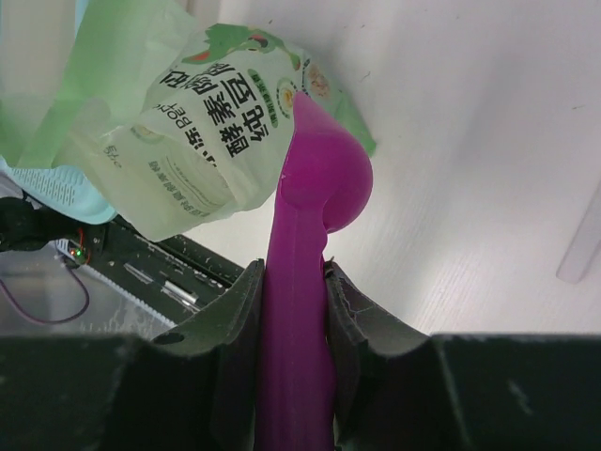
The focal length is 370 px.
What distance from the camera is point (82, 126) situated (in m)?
0.285

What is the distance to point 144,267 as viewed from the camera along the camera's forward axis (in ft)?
2.136

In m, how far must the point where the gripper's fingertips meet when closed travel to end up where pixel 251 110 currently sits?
0.191

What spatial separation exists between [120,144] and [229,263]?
0.303 m

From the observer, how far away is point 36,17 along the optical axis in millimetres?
606

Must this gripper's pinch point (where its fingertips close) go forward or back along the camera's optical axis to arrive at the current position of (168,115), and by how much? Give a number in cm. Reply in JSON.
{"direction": "forward", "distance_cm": 11.3}

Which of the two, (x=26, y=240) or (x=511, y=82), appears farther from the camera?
(x=26, y=240)

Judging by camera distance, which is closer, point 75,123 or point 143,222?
point 75,123

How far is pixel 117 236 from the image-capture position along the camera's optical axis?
0.669 m

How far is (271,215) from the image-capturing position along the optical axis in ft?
1.721

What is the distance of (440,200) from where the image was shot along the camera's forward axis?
42.5 cm

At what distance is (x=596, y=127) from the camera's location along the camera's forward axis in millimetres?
354

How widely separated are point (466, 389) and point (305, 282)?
0.305 ft

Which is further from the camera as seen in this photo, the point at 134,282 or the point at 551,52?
the point at 134,282

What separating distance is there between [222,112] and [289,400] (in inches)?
9.35

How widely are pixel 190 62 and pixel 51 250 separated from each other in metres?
0.638

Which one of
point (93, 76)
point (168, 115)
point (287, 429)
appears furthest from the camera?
point (93, 76)

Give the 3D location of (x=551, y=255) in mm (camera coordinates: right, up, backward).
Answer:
(267, -30, -385)

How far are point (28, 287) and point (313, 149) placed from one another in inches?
36.49

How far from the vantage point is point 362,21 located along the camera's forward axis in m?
0.432

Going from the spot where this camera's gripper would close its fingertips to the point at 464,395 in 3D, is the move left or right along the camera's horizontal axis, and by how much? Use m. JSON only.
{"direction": "right", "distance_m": 0.016}

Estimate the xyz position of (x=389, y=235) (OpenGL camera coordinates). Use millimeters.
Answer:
(111, -11, -458)

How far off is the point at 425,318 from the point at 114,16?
445 millimetres

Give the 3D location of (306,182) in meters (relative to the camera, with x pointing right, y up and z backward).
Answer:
(0.003, 0.019, -0.161)

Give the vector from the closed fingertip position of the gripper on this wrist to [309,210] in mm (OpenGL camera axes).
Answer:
(6, 23, -2)

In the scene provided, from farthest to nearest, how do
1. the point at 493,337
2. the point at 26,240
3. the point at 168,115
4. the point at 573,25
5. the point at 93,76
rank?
the point at 26,240 → the point at 573,25 → the point at 93,76 → the point at 168,115 → the point at 493,337

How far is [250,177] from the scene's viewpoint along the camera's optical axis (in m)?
0.298
